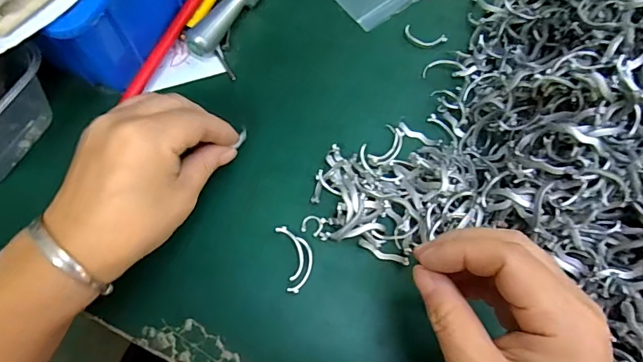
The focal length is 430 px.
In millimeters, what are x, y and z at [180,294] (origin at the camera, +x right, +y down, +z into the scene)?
(-87, 70, 265)

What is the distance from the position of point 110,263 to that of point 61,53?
0.143m

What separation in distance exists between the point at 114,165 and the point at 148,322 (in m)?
0.104

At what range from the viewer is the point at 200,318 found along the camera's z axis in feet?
0.862

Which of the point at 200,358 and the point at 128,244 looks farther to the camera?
the point at 200,358

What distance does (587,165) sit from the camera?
0.252 m

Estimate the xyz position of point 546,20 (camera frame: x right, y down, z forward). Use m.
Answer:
(0.161, -0.115, 0.307)

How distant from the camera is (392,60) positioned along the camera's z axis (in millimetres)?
333

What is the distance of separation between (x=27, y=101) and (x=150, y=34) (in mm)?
95

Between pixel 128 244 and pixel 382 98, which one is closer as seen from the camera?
pixel 128 244

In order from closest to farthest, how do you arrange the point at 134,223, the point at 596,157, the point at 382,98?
the point at 134,223
the point at 596,157
the point at 382,98

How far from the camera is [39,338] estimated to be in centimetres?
21.7

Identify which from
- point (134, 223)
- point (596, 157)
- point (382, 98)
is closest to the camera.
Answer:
point (134, 223)

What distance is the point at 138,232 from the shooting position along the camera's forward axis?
222 mm

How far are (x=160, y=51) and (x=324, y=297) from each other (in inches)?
8.29

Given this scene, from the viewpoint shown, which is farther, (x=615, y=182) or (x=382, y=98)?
(x=382, y=98)

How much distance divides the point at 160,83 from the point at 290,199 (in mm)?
131

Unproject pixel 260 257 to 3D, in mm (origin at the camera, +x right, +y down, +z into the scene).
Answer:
(-39, 49, 275)

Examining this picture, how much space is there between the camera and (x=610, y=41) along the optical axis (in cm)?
25.5

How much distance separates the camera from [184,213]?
245 mm

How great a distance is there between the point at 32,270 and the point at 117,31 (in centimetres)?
15.6

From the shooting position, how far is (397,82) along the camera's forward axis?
32.6cm

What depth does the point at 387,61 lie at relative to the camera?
0.333m
